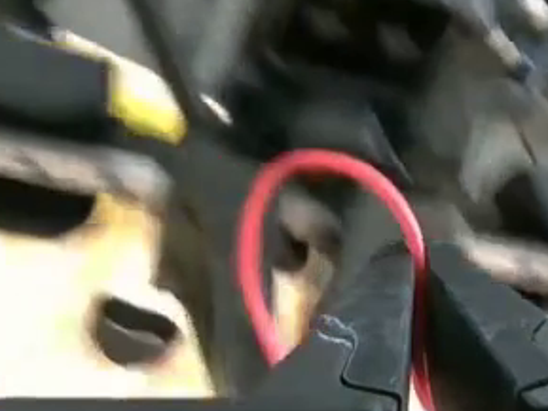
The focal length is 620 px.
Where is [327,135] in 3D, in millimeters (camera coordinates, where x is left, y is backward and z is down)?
(-14, -164, -19)

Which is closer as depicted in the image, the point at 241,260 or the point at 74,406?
the point at 74,406

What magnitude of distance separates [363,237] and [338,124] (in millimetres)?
36

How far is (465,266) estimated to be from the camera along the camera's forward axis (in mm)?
91

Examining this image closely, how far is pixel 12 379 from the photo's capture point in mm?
334

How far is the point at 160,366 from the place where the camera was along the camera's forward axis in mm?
375

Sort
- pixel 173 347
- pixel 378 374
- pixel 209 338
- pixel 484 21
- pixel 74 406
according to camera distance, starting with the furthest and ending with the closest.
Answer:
pixel 173 347 → pixel 209 338 → pixel 484 21 → pixel 378 374 → pixel 74 406

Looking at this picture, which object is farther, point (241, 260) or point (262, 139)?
point (262, 139)

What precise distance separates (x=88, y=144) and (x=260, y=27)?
56mm

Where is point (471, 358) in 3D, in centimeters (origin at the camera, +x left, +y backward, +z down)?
(-2.4, -7.3, 1.8)

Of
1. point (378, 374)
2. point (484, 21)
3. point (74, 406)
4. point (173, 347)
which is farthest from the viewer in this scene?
point (173, 347)

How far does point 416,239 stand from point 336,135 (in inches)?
2.69

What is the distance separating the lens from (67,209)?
187mm

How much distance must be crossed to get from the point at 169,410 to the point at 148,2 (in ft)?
1.533

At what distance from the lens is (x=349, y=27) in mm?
152

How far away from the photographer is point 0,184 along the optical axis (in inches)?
7.12

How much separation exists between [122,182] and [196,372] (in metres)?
0.237

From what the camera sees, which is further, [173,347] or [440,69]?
[173,347]

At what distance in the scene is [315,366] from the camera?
6.5 centimetres

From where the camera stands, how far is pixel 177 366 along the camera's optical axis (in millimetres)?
379

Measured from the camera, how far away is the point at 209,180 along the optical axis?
148 mm

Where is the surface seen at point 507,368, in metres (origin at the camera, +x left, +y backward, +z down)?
(-0.024, -0.062, 0.017)

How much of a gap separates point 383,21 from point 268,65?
0.125ft
